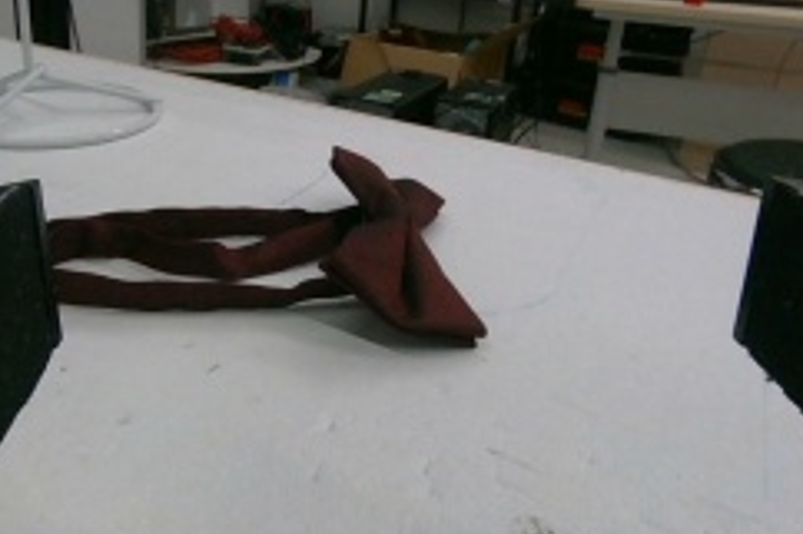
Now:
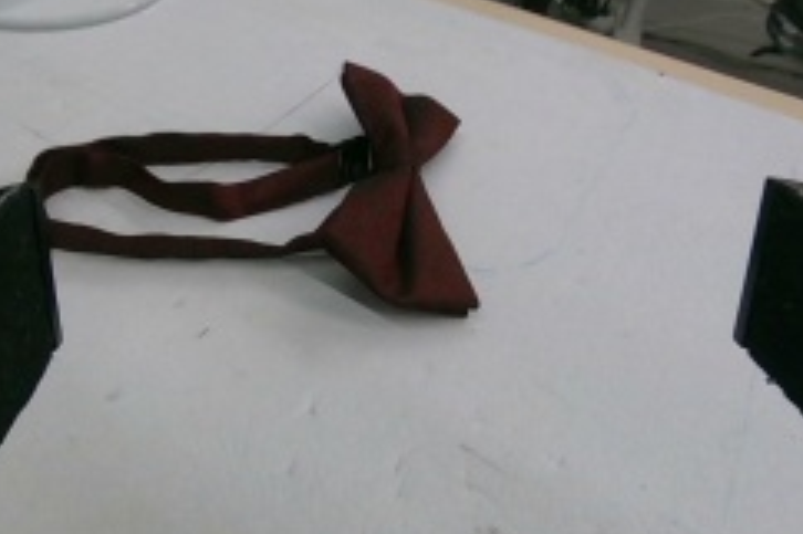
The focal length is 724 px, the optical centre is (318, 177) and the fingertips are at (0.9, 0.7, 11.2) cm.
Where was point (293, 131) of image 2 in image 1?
[289, 206]
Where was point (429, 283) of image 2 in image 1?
[437, 309]
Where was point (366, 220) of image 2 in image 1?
[370, 251]
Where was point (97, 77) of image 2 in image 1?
[95, 180]
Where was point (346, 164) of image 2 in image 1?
[343, 227]
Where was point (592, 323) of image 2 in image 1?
[598, 349]
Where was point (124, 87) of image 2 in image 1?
[121, 186]
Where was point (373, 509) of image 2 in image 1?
[406, 506]
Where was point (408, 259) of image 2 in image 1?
[413, 291]
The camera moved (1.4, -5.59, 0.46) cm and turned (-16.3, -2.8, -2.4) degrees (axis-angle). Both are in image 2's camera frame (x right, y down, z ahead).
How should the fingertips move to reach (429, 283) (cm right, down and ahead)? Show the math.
Same point in image 1: (437, 309)
Lens distortion: small
Without the rotation = (437, 309) rotated by (16.3, 2.8, 2.4) degrees = (471, 107)
Shift in y = 107 - 283 = -176 px
Pixels from centre = 107 - 177 = -70 px
Depth = (focal length * move down - pixels from centre * move ahead) / shift = (724 * (-5.59) - (-70) * 0.46) / (-176) = (-4047.16 - (-32.2)) / (-176) = -4014.96 / (-176) = 22.8 cm
Right of the camera = (x - centre x) * depth / focal length = (429 - 318) * 22.8 / 724 = 3.5 cm
Down from the camera = (y - centre y) * depth / focal length = (283 - 177) * 22.8 / 724 = 3.3 cm
Offset = (right, down, depth) - fingertips = (3.5, 3.3, 22.8) - (0.9, 0.7, 11.2) = (2.6, 2.6, 11.6) cm
Is that point where the fingertips would close? no
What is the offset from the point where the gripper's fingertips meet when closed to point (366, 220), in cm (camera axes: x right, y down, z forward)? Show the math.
Same point in image 1: (370, 251)
Lens distortion: small
Without the rotation = (370, 251) rotated by (16.3, 2.8, 2.4) degrees = (408, 46)
Shift in y = 46 - 220 = -174 px
Pixels from centre = 46 - 177 = -131 px
Depth = (focal length * move down - pixels from centre * move ahead) / shift = (724 * (-5.59) - (-131) * 0.46) / (-174) = (-4047.16 - (-60.26)) / (-174) = -3986.9 / (-174) = 22.9 cm
Right of the camera = (x - centre x) * depth / focal length = (366 - 318) * 22.9 / 724 = 1.5 cm
Down from the camera = (y - centre y) * depth / focal length = (220 - 177) * 22.9 / 724 = 1.4 cm
Offset = (right, down, depth) - fingertips = (1.5, 1.4, 22.9) - (0.9, 0.7, 11.2) = (0.6, 0.7, 11.7) cm
Is that point where the fingertips would close? no
